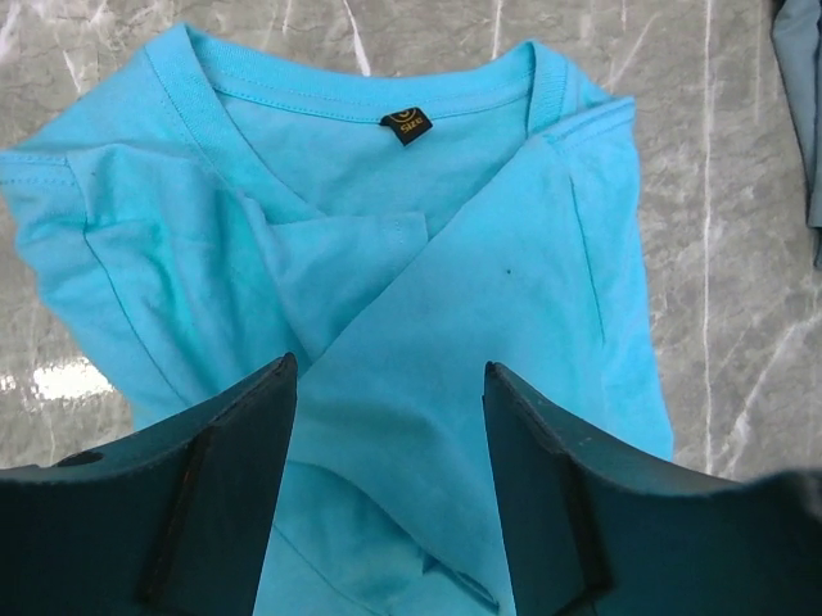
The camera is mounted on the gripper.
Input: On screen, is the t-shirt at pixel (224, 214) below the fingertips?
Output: No.
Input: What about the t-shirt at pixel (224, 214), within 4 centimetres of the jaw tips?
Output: No.
